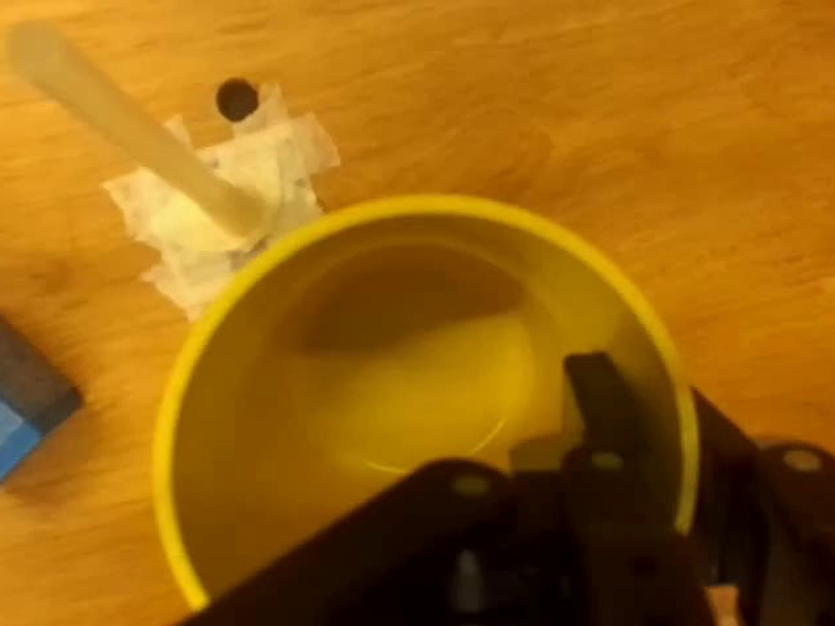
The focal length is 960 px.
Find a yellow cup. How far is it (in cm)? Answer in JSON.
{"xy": [377, 347], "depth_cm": 20.0}
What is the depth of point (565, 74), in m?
0.214
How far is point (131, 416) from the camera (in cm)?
21.6
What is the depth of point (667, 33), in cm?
21.5
